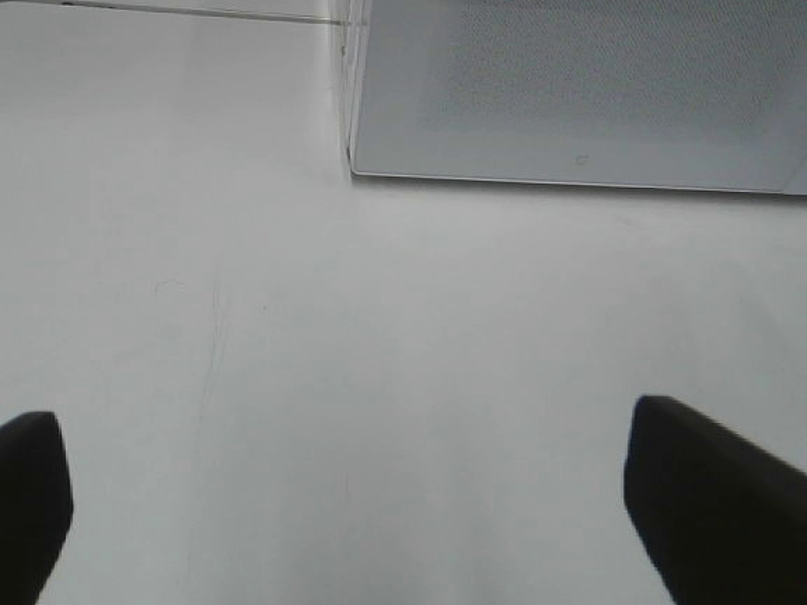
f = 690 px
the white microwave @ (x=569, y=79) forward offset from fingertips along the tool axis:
39 centimetres
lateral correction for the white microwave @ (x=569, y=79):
right
